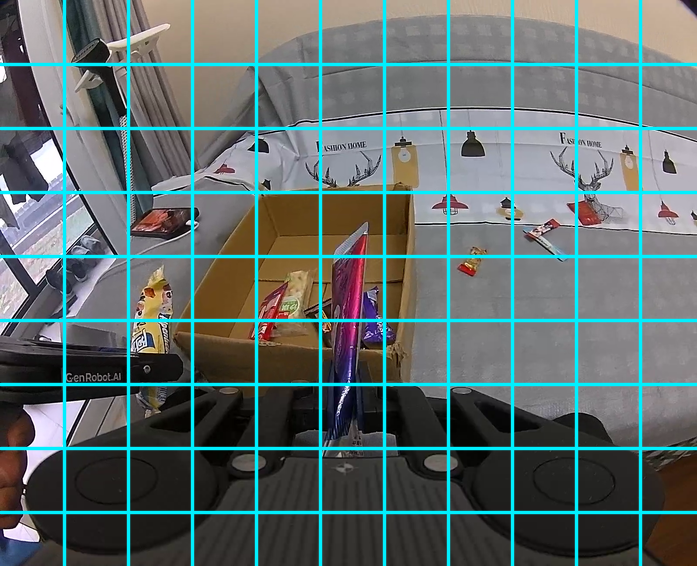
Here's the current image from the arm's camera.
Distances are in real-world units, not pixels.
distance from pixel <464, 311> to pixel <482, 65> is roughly 58.9 centimeters
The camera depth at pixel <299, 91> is 69.2 centimeters.
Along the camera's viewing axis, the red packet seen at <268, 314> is 45.4 centimeters out.
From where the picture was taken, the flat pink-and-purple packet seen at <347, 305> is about 14.2 centimeters away.
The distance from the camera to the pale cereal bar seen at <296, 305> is 46.3 centimeters.
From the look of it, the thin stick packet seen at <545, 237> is 54.5 centimeters from the camera.
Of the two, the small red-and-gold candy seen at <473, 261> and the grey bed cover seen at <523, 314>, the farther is the small red-and-gold candy.
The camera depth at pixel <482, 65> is 58.0 centimeters.
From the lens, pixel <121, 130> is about 66.5 centimeters away.
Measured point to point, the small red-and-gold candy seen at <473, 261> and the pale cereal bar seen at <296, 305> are 30.6 centimeters apart.
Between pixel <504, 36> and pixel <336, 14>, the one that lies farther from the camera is pixel <336, 14>.
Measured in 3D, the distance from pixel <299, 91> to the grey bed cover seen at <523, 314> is 69.5 centimeters.
